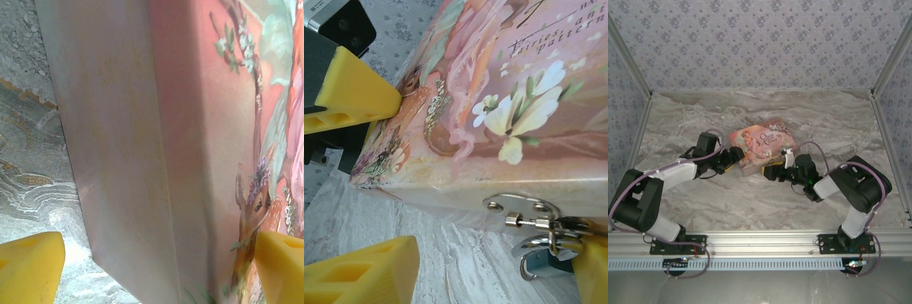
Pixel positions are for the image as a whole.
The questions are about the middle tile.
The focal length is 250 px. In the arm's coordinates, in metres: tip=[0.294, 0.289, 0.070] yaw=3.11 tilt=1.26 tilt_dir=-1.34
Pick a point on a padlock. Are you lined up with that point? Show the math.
Padlock: at (544, 265)
Going straight down, the gripper lands at: (535, 263)
Gap right in the picture ~ 0.006 m
Gap up in the picture ~ -0.003 m
Picture right, in the arm's axes = (cos(yaw), sin(yaw)) = (cos(3.11), sin(3.11)) = (-1.000, 0.032)
Picture up, in the arm's axes = (-sin(yaw), cos(yaw)) = (-0.032, -1.000)
Move = gap right * picture right + gap up * picture up = 0.006 * (-1.000, 0.032) + (-0.003) * (-0.032, -1.000) = (-0.006, 0.003) m
New position = tip + move = (0.294, 0.289) + (-0.006, 0.003) = (0.288, 0.292) m
Length of the move = sqrt((-0.006)**2 + 0.003**2) = 0.007 m
Lined up (within 0.02 m)? 0.007 < 0.02, so yes
